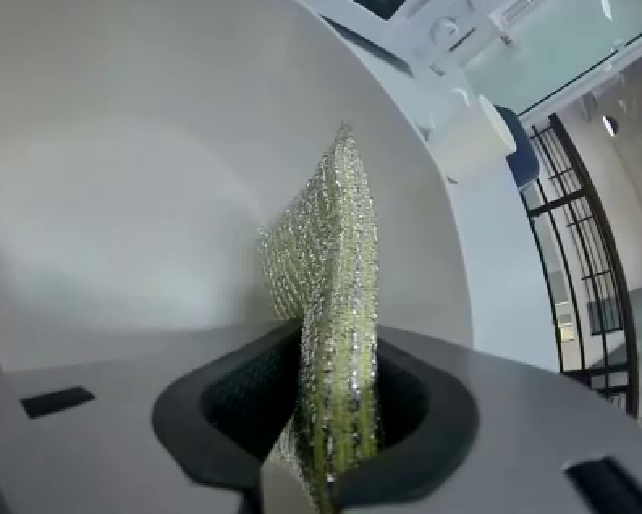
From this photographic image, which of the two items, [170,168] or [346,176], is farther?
[170,168]

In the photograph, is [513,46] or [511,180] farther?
[513,46]

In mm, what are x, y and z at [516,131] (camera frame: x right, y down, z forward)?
(589, -339, 547)

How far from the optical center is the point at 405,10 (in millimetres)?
212

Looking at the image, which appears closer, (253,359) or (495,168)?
(253,359)

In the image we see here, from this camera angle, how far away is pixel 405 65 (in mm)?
332

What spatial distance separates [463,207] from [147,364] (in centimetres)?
34.0

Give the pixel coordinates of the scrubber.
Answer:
[324, 267]

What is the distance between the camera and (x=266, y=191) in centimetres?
14.8

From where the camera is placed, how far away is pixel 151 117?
0.117m

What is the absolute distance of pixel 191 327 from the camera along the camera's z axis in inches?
4.73

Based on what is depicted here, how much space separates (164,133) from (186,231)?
0.065 meters

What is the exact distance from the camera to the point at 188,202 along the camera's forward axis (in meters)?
0.129

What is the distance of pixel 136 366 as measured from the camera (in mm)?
103

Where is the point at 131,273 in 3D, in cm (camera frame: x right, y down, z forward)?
(-9.5, 1.3, 10.9)

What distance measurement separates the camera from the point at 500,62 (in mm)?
1037

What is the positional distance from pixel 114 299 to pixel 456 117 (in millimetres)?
358

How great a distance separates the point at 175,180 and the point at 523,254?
49.1 centimetres
